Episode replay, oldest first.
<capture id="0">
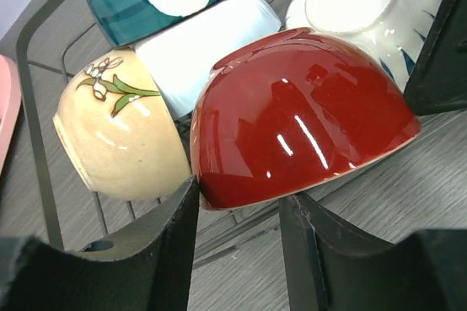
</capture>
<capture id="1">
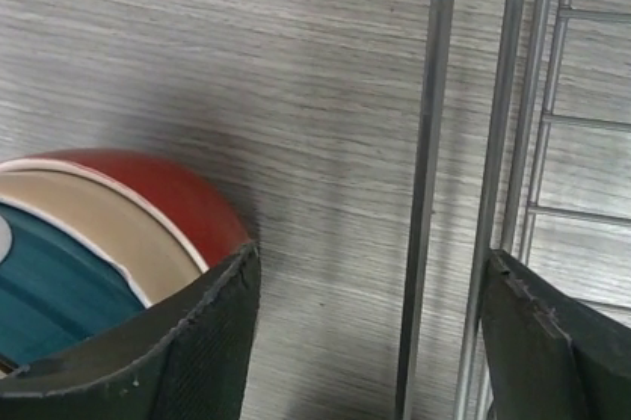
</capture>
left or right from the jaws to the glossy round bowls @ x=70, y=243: left
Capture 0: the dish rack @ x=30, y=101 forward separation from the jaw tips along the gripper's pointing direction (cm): 26.2
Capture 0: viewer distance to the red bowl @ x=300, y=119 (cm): 12.0
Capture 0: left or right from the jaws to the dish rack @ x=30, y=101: left
